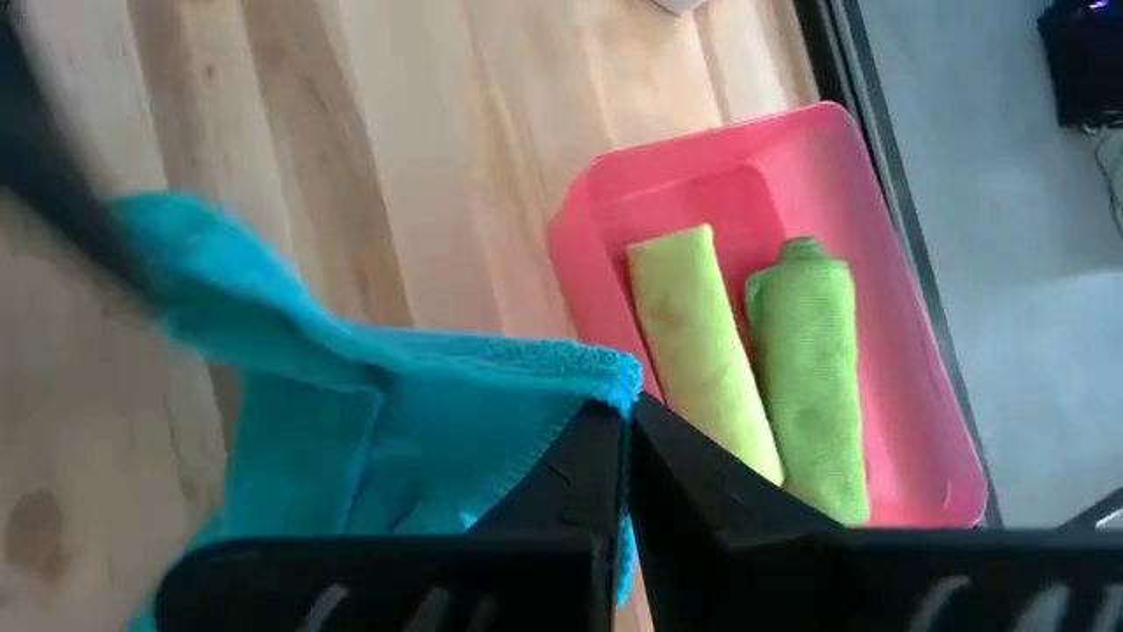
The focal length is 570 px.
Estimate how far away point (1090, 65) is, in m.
1.945
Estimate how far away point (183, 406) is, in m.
0.238
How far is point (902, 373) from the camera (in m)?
0.361
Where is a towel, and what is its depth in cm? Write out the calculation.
Pixel: (685, 313)
Edges: (658, 378), (744, 353)
Size in the image = √((744 − 658)² + (378 − 353)²) = 90 px
Real size ≈ 4.7 cm
Depth = focal length × real size / size in the image = 570 × 4.7 / 90 = 29.8 cm
